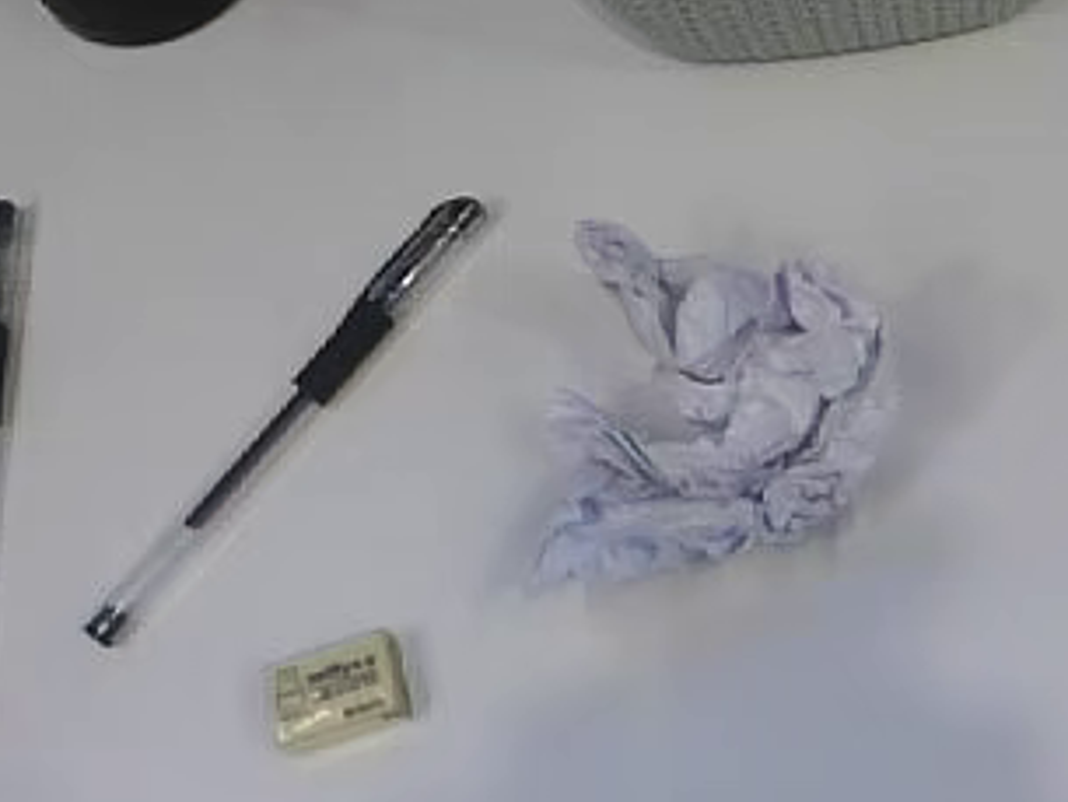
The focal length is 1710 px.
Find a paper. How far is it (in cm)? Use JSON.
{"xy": [751, 439], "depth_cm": 39.6}
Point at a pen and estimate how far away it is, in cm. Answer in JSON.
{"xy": [453, 222], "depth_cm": 45.6}
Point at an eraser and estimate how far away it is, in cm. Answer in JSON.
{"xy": [344, 691], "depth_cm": 41.2}
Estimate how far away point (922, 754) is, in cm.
38.8
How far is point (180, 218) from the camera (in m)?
0.483
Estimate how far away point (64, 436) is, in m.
0.468
